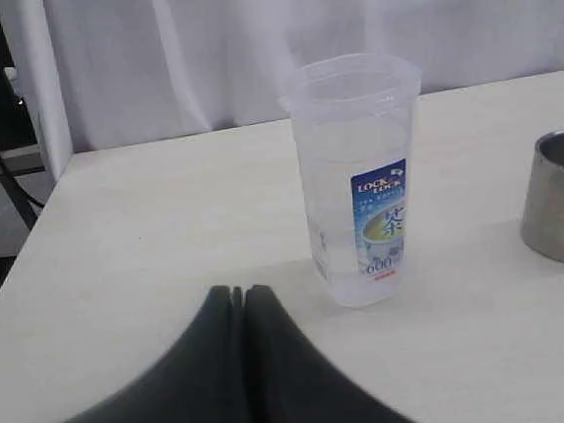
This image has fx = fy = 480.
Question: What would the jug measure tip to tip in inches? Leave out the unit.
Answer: 6.9

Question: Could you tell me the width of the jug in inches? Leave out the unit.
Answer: 2.7

